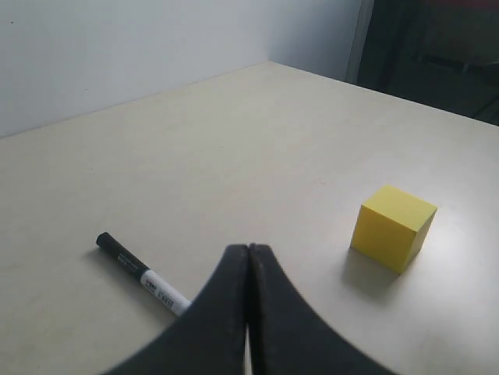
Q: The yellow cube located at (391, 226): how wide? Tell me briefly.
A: Somewhere near 0.072 meters.
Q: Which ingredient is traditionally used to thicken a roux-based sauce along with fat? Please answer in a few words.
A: Wheat flour.
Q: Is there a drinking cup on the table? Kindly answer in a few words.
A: No, there is not.
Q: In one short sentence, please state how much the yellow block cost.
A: The price of the yellow block cannot be determined from the photo.
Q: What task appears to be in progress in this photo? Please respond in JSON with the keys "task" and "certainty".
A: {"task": "possibly approaching the black and white marker on the table to pick it up", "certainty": "low"}
